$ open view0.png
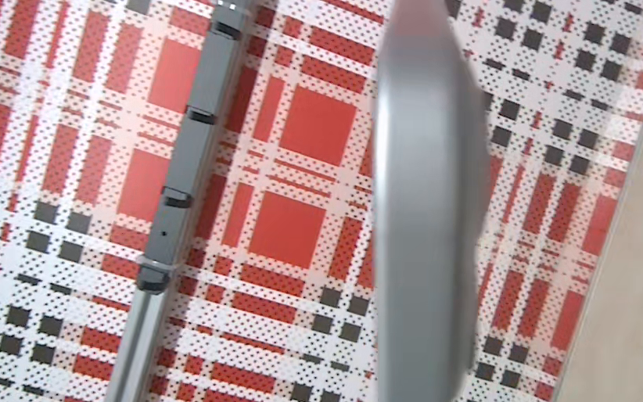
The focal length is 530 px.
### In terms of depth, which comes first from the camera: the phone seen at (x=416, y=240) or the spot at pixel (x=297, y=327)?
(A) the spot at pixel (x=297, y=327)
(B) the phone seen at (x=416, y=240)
(B) the phone seen at (x=416, y=240)

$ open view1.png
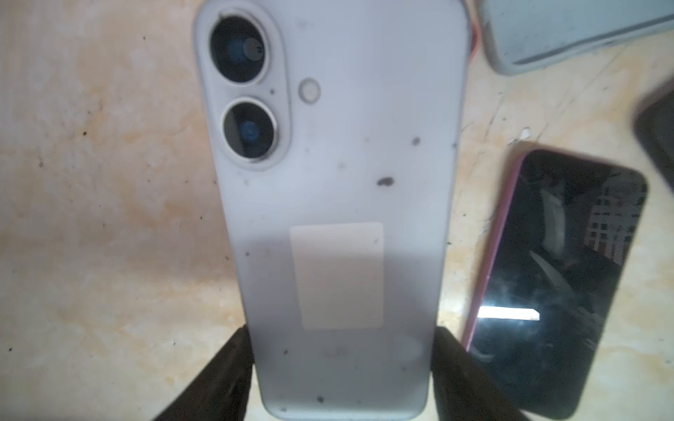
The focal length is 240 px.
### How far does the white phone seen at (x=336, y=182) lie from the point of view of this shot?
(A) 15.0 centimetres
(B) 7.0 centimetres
(B) 7.0 centimetres

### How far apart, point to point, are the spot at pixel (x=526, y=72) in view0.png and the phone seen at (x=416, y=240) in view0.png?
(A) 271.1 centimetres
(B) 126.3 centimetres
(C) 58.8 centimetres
(C) 58.8 centimetres

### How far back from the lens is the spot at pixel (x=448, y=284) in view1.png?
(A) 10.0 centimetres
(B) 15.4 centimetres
(B) 15.4 centimetres

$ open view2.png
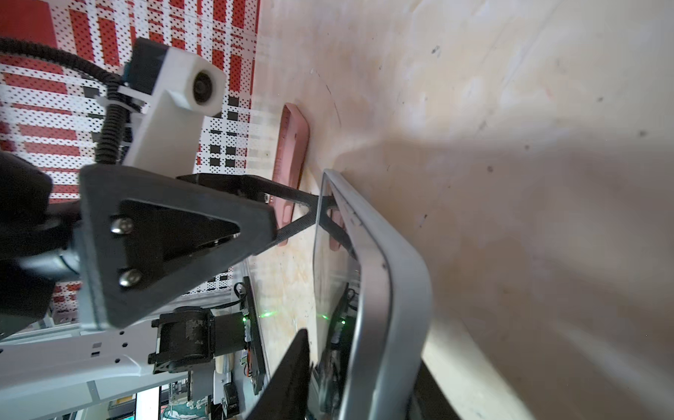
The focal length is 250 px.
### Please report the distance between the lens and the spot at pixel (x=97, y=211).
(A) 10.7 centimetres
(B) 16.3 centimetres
(A) 10.7 centimetres

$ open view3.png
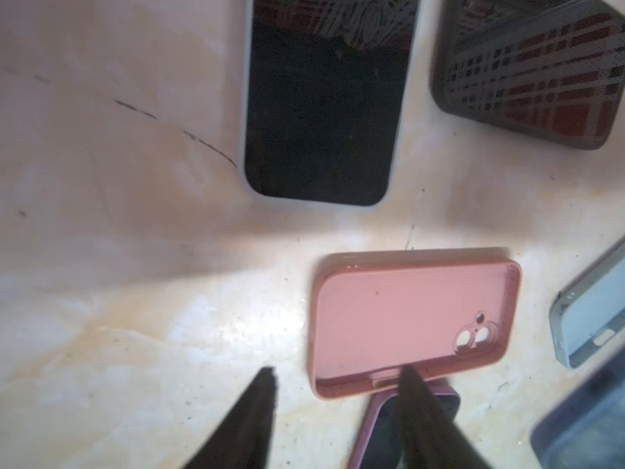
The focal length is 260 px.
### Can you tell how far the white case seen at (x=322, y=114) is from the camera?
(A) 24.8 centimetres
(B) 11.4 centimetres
(B) 11.4 centimetres

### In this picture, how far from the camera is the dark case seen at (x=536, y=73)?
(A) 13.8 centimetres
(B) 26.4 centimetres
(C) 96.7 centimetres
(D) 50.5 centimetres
(A) 13.8 centimetres

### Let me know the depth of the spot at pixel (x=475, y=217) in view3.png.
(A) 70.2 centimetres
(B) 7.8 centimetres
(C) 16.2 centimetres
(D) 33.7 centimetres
(C) 16.2 centimetres

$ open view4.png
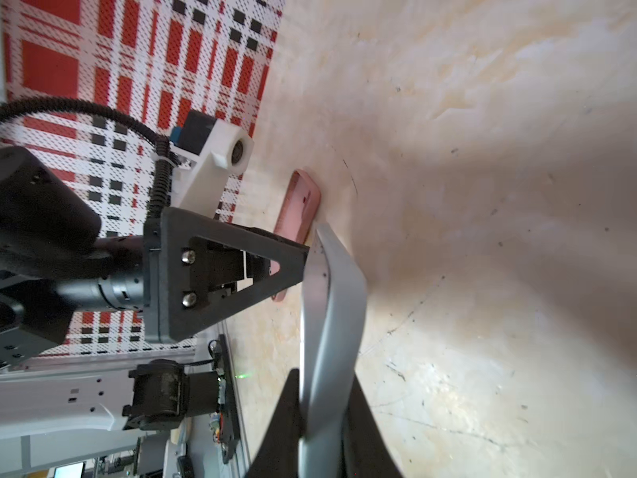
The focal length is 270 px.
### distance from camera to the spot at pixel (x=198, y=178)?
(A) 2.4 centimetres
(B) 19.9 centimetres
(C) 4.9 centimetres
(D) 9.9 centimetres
(B) 19.9 centimetres

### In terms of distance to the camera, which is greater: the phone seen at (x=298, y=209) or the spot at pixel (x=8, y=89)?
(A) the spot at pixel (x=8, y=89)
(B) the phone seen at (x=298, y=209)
(A) the spot at pixel (x=8, y=89)

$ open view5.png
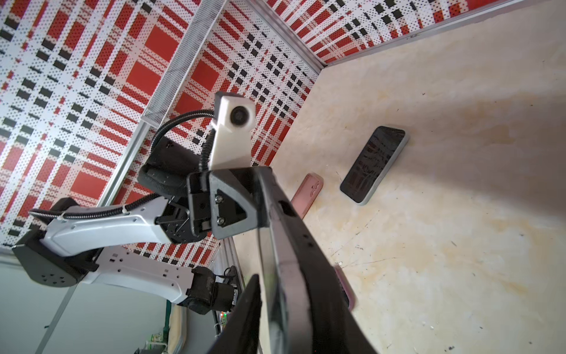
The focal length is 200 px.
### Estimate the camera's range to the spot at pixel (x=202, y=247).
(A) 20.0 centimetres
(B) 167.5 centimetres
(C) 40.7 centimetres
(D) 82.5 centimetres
(D) 82.5 centimetres

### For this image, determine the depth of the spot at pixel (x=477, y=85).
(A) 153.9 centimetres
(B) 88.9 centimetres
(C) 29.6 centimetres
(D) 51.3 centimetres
(C) 29.6 centimetres

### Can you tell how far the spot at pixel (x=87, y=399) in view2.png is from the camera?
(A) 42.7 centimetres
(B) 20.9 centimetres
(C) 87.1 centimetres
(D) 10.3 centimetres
(C) 87.1 centimetres

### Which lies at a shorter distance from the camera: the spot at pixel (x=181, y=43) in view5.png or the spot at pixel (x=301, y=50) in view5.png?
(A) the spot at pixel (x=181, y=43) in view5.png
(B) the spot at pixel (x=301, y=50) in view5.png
(A) the spot at pixel (x=181, y=43) in view5.png

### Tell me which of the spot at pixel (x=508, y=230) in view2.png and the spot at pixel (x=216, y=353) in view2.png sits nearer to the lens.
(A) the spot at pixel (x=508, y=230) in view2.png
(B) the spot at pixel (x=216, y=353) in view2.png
(A) the spot at pixel (x=508, y=230) in view2.png

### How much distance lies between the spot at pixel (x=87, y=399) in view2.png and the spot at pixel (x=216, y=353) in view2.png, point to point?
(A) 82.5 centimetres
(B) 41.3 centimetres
(A) 82.5 centimetres

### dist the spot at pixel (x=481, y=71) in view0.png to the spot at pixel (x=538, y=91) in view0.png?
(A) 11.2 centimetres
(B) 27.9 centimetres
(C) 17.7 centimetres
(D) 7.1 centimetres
(D) 7.1 centimetres

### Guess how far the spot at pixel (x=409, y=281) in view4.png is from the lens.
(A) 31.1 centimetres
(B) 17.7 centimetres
(B) 17.7 centimetres

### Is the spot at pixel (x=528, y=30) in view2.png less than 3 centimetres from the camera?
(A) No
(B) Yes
(A) No

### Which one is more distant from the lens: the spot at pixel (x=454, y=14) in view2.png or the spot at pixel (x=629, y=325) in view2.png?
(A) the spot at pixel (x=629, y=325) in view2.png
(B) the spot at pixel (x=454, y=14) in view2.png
(B) the spot at pixel (x=454, y=14) in view2.png

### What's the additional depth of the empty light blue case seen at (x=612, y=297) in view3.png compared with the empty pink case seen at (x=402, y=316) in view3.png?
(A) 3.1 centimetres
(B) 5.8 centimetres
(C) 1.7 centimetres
(B) 5.8 centimetres

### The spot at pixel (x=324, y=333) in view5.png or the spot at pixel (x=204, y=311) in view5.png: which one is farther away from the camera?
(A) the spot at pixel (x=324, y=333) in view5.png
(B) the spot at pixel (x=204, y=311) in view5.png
(B) the spot at pixel (x=204, y=311) in view5.png

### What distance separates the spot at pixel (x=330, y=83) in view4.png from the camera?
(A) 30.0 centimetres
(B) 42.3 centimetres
(A) 30.0 centimetres

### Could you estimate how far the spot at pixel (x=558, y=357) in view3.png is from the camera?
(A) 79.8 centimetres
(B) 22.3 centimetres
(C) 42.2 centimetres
(B) 22.3 centimetres

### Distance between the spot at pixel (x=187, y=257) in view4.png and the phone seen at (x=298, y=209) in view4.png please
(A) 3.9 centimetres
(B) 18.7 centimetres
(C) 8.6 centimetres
(B) 18.7 centimetres

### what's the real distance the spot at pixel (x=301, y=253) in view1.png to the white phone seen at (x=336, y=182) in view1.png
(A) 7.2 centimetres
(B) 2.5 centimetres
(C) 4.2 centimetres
(B) 2.5 centimetres

